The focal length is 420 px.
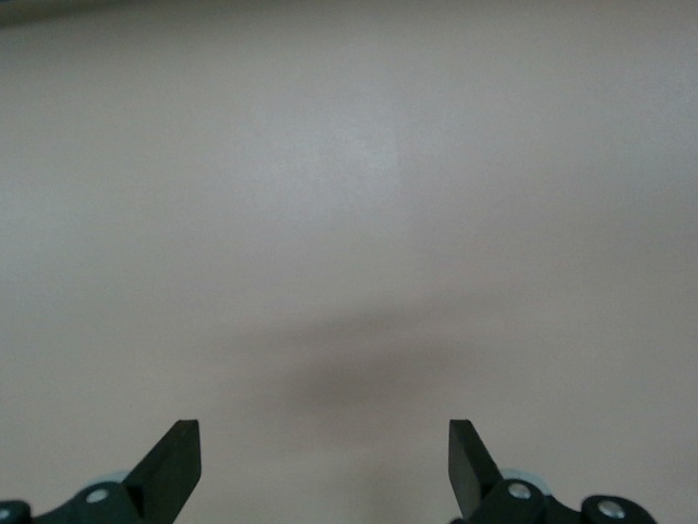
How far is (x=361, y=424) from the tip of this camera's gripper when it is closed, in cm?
50.4

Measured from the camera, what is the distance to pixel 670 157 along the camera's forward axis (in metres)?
0.591

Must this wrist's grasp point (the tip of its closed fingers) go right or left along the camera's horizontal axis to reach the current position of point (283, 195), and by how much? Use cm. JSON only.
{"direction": "left", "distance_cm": 8.7}

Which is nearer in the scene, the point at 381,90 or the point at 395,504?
the point at 381,90

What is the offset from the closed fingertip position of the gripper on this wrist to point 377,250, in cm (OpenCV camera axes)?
(4.7, -8.5, 44.2)

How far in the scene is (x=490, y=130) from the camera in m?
0.586

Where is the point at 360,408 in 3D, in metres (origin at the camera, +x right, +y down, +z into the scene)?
(0.012, 0.213, 0.633)

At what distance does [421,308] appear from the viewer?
0.616 m

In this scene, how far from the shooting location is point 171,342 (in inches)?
24.45

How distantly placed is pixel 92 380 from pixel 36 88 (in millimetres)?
420

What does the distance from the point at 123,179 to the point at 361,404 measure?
1.550 ft

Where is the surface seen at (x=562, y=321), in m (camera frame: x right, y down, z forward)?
(0.309, 0.080, 0.618)

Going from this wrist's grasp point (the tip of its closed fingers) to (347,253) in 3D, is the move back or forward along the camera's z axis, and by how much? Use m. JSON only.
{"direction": "forward", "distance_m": 0.442}

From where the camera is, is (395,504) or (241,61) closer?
(241,61)

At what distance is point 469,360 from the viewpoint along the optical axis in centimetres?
62.5

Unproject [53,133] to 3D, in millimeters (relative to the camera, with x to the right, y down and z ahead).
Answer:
(-417, -186, 585)

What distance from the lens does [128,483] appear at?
0.364 ft

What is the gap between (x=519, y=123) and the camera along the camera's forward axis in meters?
0.585

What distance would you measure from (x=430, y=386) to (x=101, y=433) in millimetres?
503

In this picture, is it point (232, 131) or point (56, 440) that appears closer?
point (232, 131)

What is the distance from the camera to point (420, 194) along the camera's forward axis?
1.957ft

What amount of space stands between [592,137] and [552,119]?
0.206ft

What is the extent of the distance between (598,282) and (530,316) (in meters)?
0.109

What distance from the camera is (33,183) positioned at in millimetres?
593

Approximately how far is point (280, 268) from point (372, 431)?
11.12 inches
